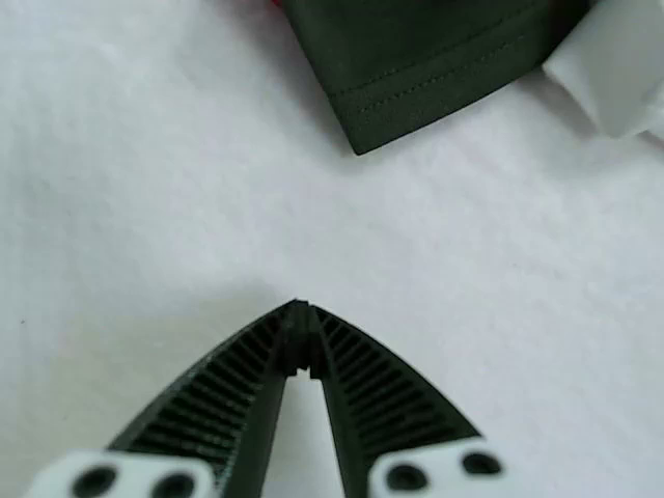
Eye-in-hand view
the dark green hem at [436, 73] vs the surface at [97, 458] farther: the dark green hem at [436, 73]
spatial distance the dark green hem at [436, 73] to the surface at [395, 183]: 3.8 centimetres
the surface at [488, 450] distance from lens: 7.8 centimetres
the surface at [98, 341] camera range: 14.9 centimetres
